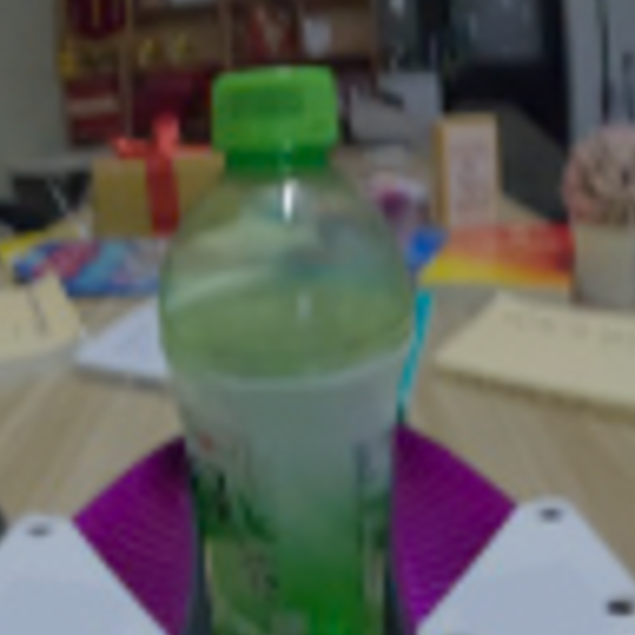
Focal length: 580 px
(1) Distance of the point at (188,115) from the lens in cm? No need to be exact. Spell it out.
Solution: two hundred seventy-two centimetres
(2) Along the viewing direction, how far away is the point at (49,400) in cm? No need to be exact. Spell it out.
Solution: forty centimetres
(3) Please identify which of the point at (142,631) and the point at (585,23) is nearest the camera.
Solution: the point at (142,631)
